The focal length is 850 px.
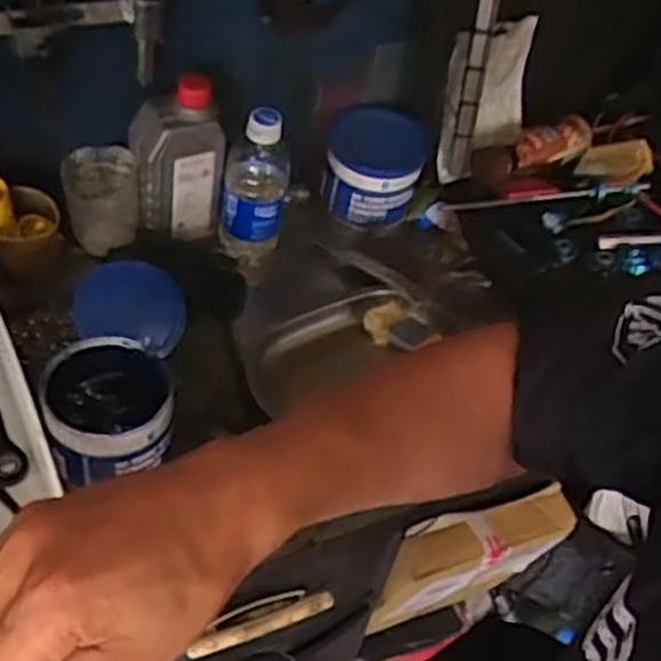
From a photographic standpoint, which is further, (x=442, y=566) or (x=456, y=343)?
(x=442, y=566)

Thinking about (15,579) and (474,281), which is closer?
(15,579)

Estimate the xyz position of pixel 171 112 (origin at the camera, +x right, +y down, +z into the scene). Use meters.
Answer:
(-0.143, -0.195, 0.772)

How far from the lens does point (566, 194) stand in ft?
3.038

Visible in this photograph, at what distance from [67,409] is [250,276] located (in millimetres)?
261

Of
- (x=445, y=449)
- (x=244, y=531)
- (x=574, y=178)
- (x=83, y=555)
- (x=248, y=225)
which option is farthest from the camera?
(x=574, y=178)

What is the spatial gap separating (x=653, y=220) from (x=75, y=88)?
58.3 centimetres

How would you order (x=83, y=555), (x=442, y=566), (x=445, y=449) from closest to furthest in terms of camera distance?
(x=83, y=555) < (x=445, y=449) < (x=442, y=566)

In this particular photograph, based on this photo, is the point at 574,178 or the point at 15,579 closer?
the point at 15,579

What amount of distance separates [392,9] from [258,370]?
368 millimetres

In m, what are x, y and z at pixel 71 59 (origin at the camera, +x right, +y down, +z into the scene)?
(-0.214, -0.222, 0.704)

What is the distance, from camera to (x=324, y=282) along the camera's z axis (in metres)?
0.910

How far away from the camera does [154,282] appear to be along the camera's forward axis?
0.792 meters

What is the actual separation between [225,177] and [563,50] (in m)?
0.404

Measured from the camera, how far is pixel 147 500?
0.322 metres

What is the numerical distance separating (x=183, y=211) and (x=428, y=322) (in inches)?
10.43

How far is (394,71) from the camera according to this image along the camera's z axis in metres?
0.906

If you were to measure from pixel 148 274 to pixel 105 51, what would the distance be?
19.5cm

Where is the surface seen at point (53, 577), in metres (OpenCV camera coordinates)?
(-0.096, 0.085, 0.284)

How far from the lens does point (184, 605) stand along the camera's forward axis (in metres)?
0.306

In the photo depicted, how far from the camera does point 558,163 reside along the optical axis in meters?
0.951

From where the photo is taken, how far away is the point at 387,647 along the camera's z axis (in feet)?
4.121

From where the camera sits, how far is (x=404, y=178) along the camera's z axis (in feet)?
2.873
